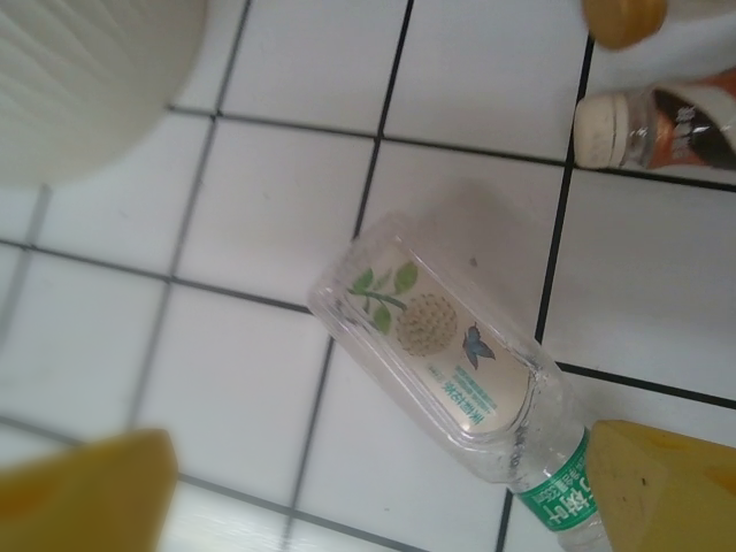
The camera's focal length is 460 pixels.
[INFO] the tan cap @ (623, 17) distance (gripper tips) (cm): 22.1
